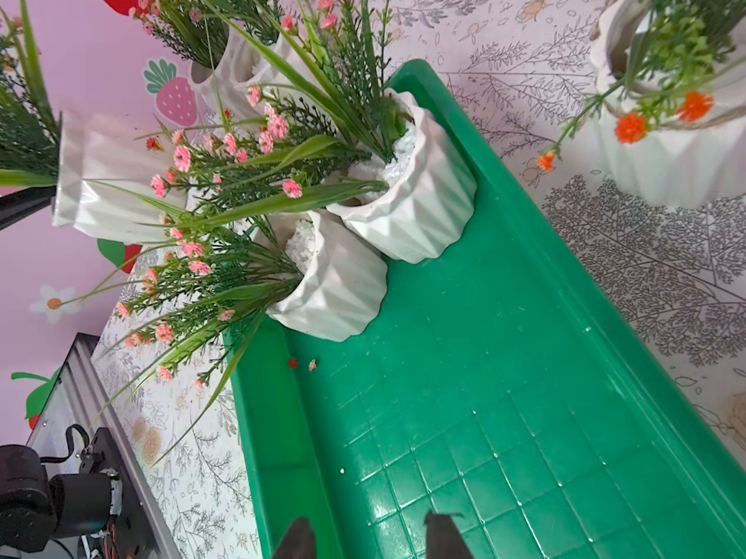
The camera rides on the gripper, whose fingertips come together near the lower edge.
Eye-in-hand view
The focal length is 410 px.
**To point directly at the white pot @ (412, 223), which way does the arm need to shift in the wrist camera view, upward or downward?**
Nudge it up.

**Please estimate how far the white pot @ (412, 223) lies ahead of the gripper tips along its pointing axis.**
The white pot @ (412, 223): 20 cm.

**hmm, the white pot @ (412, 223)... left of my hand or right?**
Pretty sure it's right.

